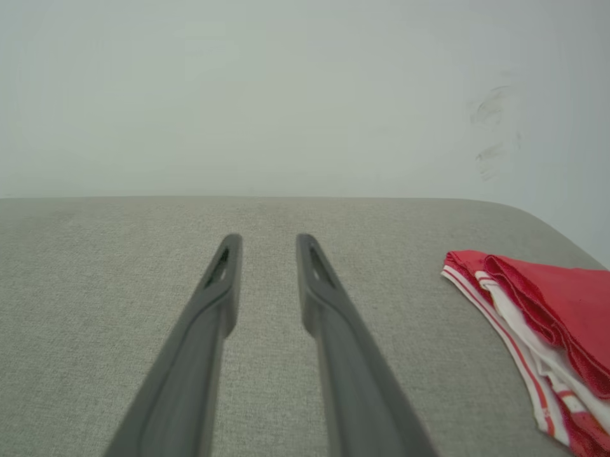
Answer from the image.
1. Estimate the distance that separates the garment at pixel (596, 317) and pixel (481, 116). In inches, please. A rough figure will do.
about 19 inches
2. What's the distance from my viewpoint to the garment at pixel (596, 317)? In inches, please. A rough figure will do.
about 9 inches
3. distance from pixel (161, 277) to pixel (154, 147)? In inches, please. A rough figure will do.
about 18 inches
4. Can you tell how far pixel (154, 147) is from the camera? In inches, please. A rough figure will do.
about 25 inches
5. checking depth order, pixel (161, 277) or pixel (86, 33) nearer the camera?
pixel (161, 277)
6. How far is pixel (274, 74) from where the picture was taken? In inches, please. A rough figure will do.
about 23 inches
